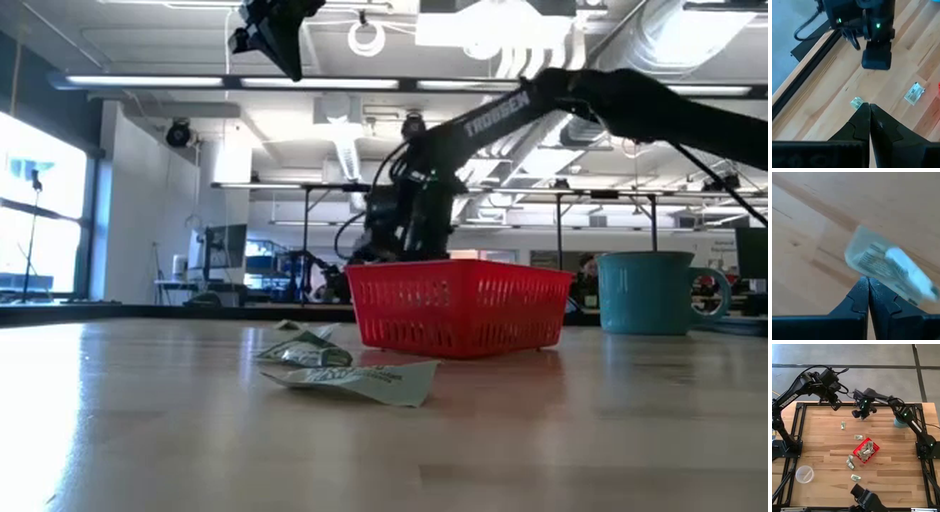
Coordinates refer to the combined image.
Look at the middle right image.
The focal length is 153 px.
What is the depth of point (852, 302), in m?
0.07
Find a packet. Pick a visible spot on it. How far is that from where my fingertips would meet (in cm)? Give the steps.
Where the fingertips would meet: at (869, 282), depth ≈ 10.9 cm
Packet: at (890, 267), depth ≈ 11.1 cm
Forward = object depth - fingertip depth = 11.1 - 10.9 = 0.2 cm
Right of the fingertips ≈ 1.5 cm
Down from the fingertips ≈ -1.1 cm
Straight-line distance = sqrt(forward^2 + right^2 + down^2) = sqrt(0.2^2 + 1.5^2 + (-1.1)^2) = 1.9 cm
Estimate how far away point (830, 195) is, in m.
0.10
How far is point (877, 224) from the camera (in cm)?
10.0
